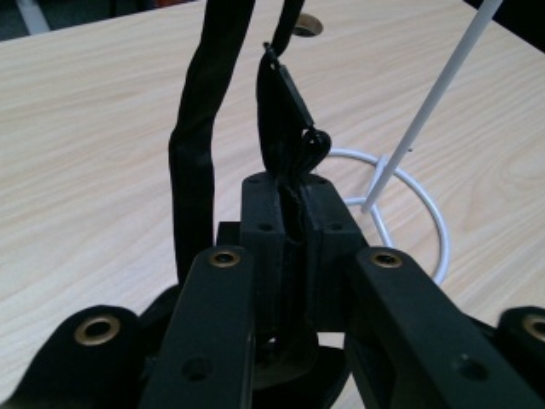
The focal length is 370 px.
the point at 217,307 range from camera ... 6.2 cm
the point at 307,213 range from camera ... 9.3 cm
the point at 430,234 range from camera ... 27.5 cm
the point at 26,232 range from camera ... 22.9 cm
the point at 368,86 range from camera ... 36.5 cm
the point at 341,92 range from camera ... 35.3 cm
